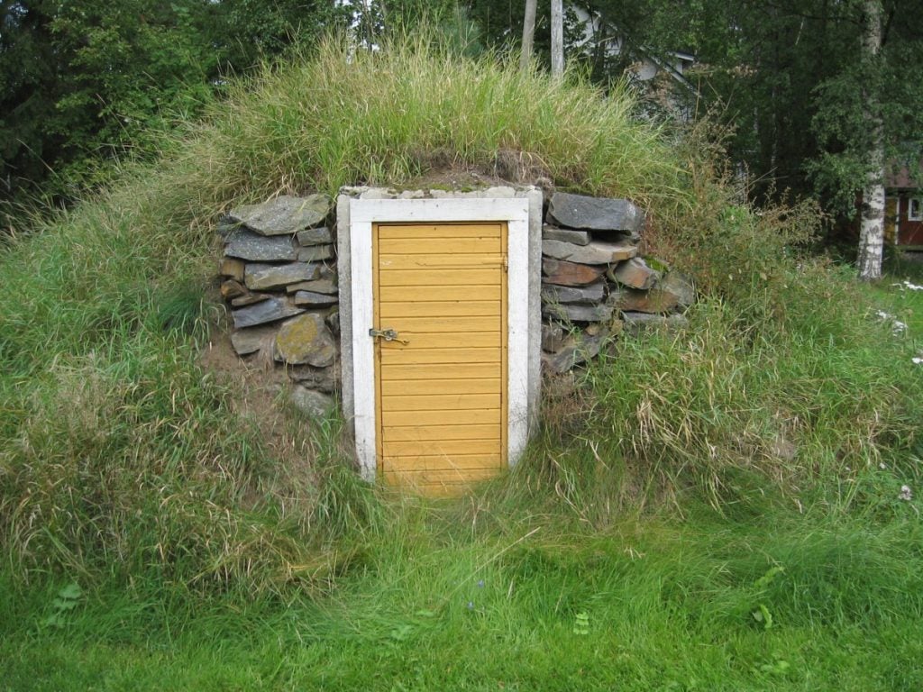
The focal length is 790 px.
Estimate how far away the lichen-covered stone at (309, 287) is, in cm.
551.2
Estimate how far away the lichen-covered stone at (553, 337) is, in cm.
558.6
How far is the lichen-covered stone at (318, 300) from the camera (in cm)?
550.4
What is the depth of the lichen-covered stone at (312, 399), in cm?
542.6
